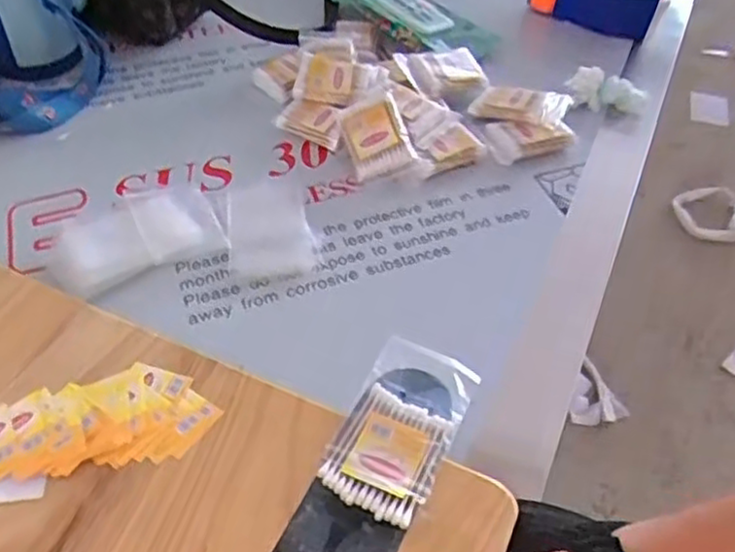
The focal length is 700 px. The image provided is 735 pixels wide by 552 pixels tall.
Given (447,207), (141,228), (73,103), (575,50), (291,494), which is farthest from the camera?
(575,50)

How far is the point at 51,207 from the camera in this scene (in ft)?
2.077

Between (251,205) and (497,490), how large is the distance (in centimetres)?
34.0

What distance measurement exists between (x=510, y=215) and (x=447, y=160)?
0.265ft

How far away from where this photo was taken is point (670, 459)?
1025 millimetres

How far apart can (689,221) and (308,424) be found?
1144mm

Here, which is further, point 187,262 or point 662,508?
point 662,508

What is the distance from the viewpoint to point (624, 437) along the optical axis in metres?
1.030

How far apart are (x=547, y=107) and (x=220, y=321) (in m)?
0.383

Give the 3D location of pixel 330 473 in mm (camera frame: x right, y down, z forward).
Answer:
(-22, 116, 412)

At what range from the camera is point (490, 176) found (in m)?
0.667

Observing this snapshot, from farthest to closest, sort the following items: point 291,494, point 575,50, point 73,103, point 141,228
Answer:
1. point 575,50
2. point 73,103
3. point 141,228
4. point 291,494

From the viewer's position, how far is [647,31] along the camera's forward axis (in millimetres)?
879

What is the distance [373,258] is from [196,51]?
383 millimetres

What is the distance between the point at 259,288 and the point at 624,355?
2.397ft

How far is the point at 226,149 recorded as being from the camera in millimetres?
698

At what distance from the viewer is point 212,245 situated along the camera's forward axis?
0.603m

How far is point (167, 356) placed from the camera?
0.469m

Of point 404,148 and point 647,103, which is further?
point 647,103

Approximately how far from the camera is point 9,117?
0.698 meters

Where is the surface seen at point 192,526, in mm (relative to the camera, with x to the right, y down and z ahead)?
(-96, 137, 386)

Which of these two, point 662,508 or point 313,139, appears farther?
point 662,508

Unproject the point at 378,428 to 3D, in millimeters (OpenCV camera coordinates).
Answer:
(7, 92, 427)
